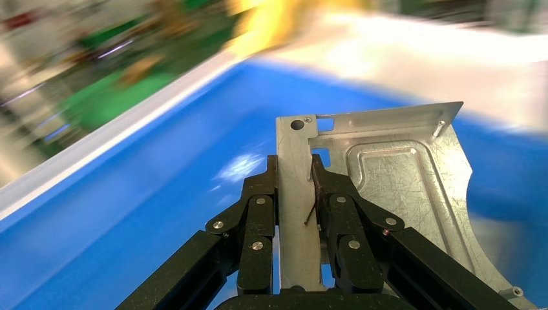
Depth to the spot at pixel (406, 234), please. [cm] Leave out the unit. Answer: 9.9
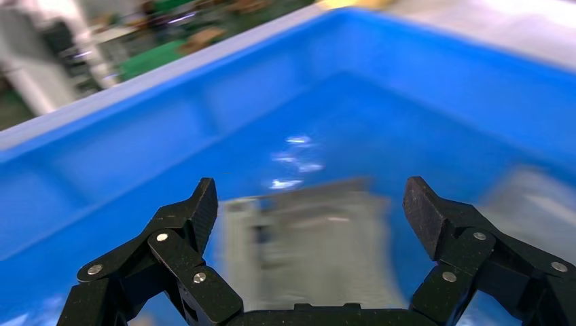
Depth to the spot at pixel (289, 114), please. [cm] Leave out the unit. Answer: 32.4
